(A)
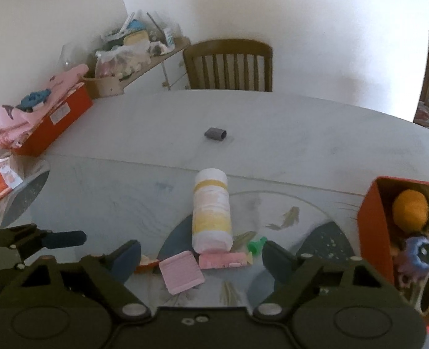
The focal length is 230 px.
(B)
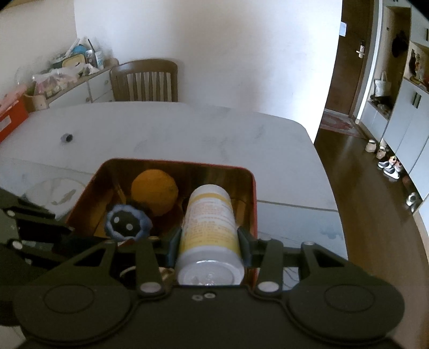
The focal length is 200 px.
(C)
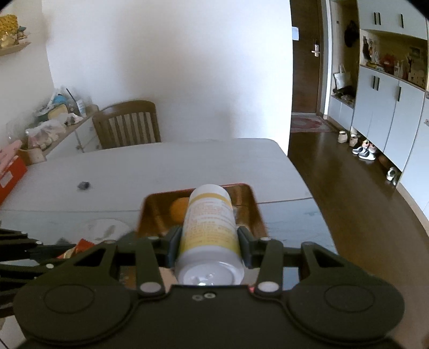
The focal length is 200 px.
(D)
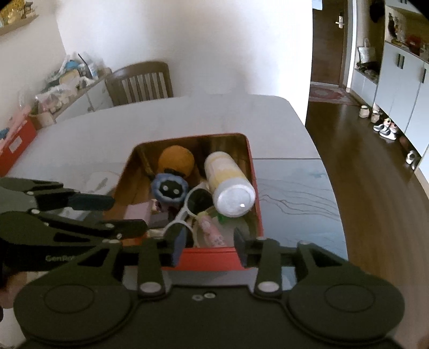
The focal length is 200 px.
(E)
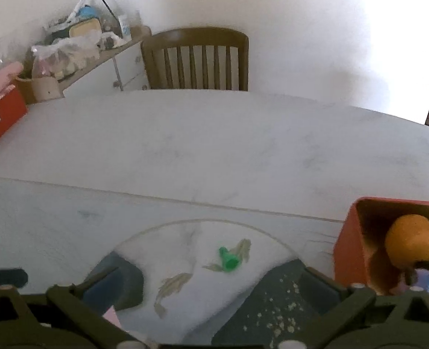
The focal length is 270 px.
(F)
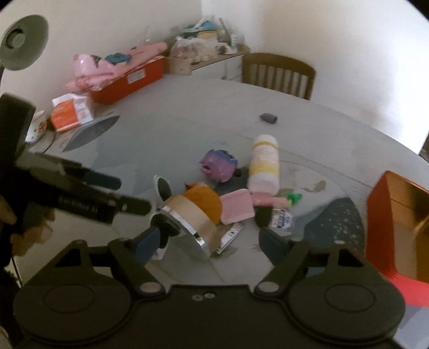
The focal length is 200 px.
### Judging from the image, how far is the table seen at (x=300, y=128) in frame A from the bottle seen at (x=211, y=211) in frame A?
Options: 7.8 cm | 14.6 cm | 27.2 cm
27.2 cm

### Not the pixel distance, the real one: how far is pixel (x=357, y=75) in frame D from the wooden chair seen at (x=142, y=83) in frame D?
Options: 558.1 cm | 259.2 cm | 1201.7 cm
259.2 cm

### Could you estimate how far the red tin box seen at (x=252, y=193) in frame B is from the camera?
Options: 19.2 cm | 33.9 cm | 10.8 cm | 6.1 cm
19.2 cm

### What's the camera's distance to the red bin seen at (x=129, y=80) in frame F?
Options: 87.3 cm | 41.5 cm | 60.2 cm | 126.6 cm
60.2 cm

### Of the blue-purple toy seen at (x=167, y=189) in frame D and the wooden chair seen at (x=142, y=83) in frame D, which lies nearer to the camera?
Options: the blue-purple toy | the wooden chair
the blue-purple toy

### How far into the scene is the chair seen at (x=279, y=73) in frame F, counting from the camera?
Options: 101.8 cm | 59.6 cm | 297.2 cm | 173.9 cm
101.8 cm

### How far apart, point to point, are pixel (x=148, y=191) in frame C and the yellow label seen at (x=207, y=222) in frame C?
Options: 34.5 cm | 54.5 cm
34.5 cm

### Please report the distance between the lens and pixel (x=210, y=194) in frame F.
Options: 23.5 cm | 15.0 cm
23.5 cm

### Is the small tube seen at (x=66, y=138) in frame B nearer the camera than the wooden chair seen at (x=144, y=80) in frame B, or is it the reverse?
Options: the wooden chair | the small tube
the small tube

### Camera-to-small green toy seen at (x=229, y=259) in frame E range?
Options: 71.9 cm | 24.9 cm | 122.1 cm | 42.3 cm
24.9 cm

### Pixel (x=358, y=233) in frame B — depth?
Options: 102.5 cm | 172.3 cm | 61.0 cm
102.5 cm

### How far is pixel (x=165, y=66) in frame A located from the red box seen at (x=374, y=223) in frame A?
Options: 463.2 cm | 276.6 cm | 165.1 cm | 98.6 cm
98.6 cm

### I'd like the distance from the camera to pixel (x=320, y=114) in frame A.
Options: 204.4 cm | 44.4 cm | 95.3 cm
44.4 cm

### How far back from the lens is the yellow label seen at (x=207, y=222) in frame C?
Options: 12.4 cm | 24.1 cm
12.4 cm

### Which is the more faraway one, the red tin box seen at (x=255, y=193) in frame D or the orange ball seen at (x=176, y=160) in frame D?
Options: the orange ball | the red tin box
the orange ball

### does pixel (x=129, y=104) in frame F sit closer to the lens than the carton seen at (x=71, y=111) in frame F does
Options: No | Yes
No

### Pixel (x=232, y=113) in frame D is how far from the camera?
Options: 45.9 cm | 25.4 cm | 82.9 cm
45.9 cm

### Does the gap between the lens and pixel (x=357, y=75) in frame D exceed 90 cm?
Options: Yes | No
Yes

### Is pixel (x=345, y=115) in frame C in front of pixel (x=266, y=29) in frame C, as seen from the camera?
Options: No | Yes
No

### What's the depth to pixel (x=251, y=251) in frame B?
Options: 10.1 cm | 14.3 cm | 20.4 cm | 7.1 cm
10.1 cm

